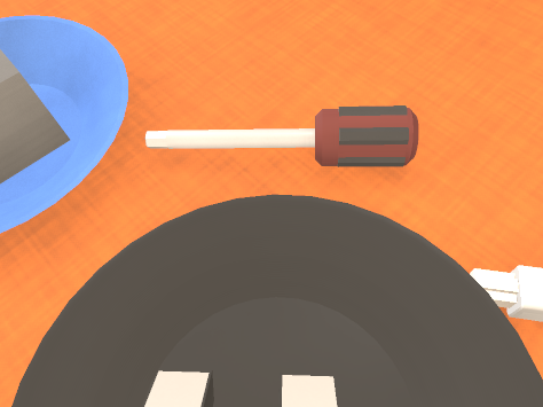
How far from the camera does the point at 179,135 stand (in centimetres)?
19.7

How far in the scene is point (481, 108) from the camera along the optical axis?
0.704ft

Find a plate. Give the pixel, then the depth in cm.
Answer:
(289, 311), 16.4 cm

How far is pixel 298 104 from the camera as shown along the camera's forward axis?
22.5 centimetres

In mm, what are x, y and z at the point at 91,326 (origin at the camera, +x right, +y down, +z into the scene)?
(-66, 45, 155)

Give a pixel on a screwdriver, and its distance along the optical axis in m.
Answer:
(330, 137), 0.183 m

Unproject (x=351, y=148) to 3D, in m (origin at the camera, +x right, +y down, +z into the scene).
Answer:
(0.034, -0.023, 0.183)

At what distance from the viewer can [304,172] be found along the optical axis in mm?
203

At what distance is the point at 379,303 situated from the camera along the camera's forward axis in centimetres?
15.8

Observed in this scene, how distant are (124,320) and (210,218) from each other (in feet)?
0.165

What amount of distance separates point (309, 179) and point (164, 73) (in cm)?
10.8

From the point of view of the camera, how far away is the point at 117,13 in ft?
0.905

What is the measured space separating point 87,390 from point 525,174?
201mm

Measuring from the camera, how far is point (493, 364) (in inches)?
5.39

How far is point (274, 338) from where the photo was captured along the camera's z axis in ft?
0.523

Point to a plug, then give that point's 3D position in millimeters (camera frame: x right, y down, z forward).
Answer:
(534,292), at (95, 32, 151)
